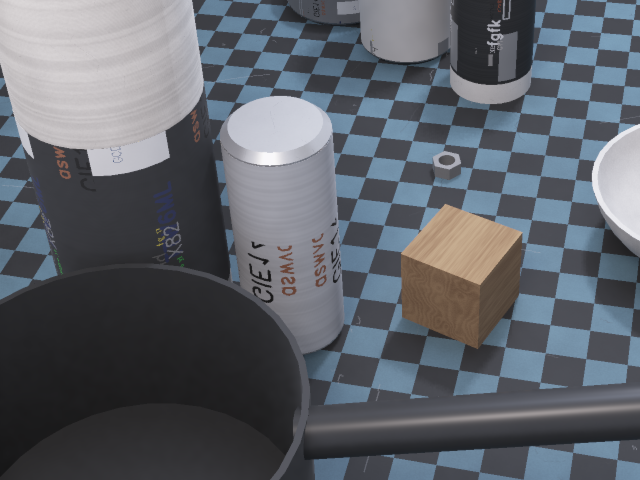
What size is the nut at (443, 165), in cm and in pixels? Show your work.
Real size ~ 1.6 cm
Endpoints: (433, 165), (460, 165)
Apparent size = 460 - 433 = 27 px
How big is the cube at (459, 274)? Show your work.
Real size ~ 6.5 cm
Endpoints: (436, 331), (483, 218)
Apparent size = sqrt((483 - 436)**2 + (331 - 218)**2) = 122 px
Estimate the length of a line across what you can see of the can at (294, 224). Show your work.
Real size ~ 5.1 cm
Endpoints: (233, 229), (337, 222)
Apparent size = sqrt((337 - 233)**2 + (229 - 222)**2) = 104 px
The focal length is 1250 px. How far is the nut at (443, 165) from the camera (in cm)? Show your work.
Distance from the camera = focal length * real size / apparent size = 1250 * 1.6 / 27 = 74.1 cm
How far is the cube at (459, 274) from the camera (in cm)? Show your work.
Distance from the camera = focal length * real size / apparent size = 1250 * 6.5 / 122 = 66.6 cm
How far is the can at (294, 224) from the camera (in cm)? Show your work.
Distance from the camera = focal length * real size / apparent size = 1250 * 5.1 / 104 = 61.3 cm
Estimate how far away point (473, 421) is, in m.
0.481
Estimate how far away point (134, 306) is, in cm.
58.9
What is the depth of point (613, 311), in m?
0.667
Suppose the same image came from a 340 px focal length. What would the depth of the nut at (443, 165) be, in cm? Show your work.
Distance from the camera = focal length * real size / apparent size = 340 * 1.6 / 27 = 20.1 cm
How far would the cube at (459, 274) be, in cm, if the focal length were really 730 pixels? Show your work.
Distance from the camera = focal length * real size / apparent size = 730 * 6.5 / 122 = 38.9 cm
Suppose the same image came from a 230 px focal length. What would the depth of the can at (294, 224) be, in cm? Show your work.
Distance from the camera = focal length * real size / apparent size = 230 * 5.1 / 104 = 11.3 cm
